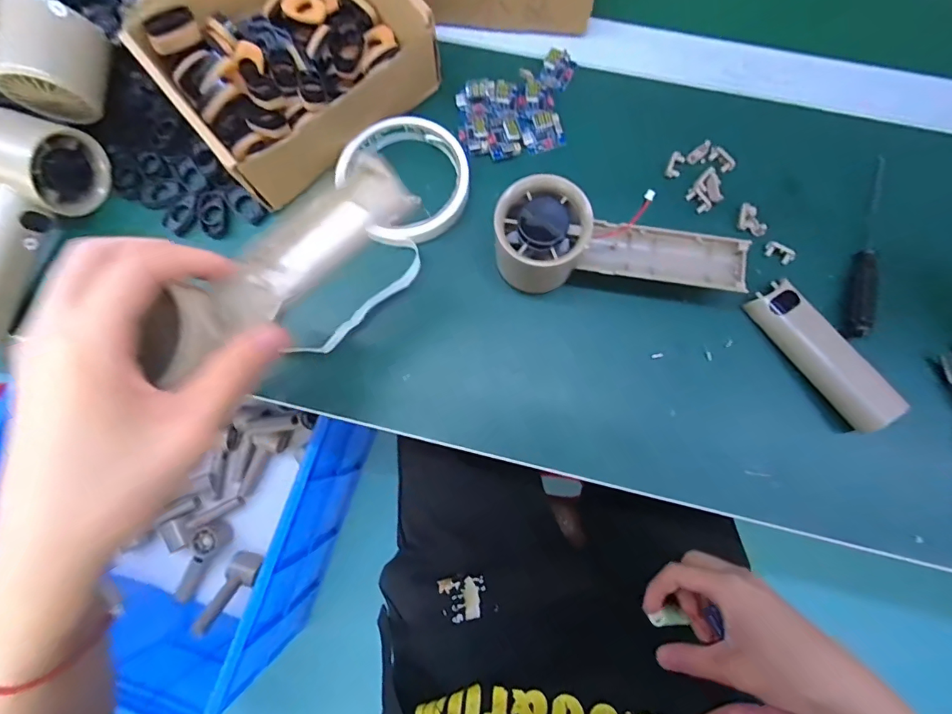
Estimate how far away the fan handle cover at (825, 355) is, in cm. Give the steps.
Opposite edges: (766, 293), (888, 426)
Real size: about 11.7 cm
Apparent size = sqrt((888 - 766)^2 + (426 - 293)^2) = 180 px
Focal length: about 460 px
Distance from the camera = focal length * real size / apparent size = 460 * 11.7 / 180 = 29.9 cm
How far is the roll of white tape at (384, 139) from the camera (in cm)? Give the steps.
Opposite edges: (334, 179), (470, 179)
Real size: about 9.7 cm
Apparent size = 470 - 334 = 136 px
Distance from the camera = focal length * real size / apparent size = 460 * 9.7 / 136 = 32.8 cm
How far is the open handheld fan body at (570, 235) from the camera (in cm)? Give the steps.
Opposite edges: (494, 245), (751, 242)
Real size: about 16.3 cm
Apparent size = sqrt((751 - 494)^2 + (245 - 242)^2) = 257 px
Distance from the camera = focal length * real size / apparent size = 460 * 16.3 / 257 = 29.2 cm
